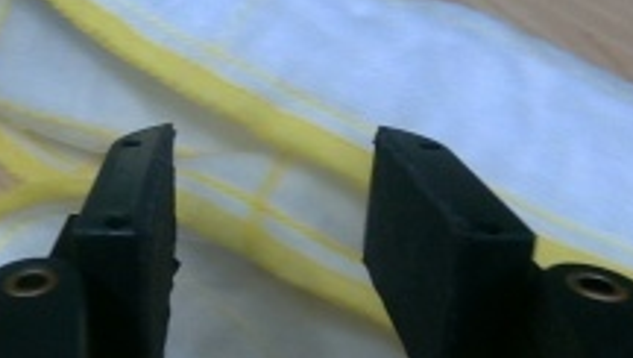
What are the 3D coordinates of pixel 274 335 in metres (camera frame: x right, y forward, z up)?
(-0.008, 0.113, -0.027)

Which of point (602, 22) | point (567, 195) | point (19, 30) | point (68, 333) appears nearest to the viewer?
point (68, 333)

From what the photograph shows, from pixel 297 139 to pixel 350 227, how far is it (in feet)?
0.06

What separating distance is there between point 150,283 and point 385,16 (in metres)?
0.08

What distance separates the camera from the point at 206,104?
111 mm

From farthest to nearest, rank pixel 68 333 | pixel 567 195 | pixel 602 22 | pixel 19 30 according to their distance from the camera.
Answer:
pixel 602 22 → pixel 19 30 → pixel 567 195 → pixel 68 333

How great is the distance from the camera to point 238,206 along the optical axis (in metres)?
0.11

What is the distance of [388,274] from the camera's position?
92 mm

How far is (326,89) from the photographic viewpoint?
0.11 meters

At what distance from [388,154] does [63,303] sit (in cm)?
4.9

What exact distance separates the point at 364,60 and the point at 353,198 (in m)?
0.02

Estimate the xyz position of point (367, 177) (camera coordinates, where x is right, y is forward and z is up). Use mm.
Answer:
(8, 108, 0)

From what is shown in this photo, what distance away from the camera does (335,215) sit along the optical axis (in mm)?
113

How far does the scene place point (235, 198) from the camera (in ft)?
0.37

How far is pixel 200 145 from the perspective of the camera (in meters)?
0.13

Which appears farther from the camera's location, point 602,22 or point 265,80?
point 602,22

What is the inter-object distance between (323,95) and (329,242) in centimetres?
2.5

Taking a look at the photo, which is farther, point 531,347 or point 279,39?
point 279,39

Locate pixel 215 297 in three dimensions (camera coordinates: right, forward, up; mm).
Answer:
(-19, 116, -22)

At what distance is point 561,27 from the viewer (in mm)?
230

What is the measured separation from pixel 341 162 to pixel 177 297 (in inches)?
1.55

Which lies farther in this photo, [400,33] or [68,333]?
[400,33]

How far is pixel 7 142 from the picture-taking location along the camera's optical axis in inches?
5.84
